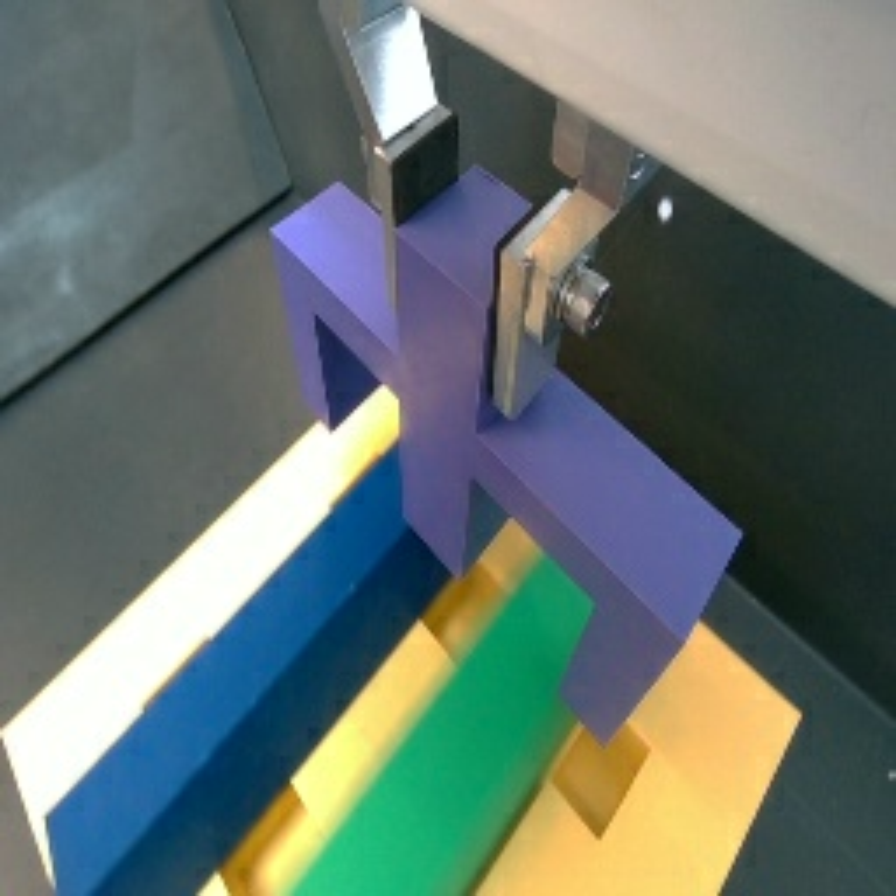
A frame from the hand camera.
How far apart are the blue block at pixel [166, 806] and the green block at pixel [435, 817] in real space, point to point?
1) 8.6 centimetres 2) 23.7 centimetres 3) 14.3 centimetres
1
